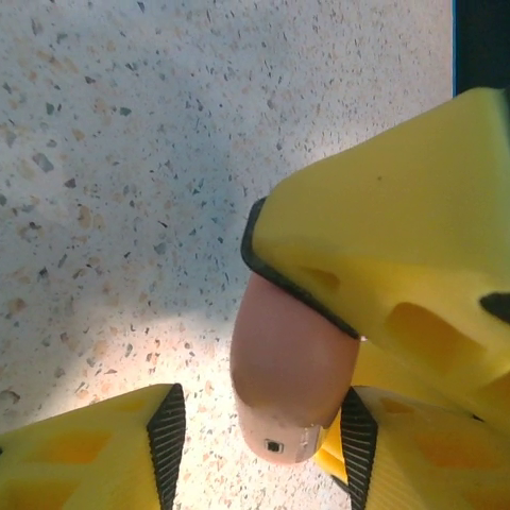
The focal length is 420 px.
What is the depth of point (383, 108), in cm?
28.2
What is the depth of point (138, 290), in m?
0.116
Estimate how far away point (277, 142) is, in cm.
17.4
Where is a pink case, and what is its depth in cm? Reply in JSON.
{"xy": [289, 361], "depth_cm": 6.5}
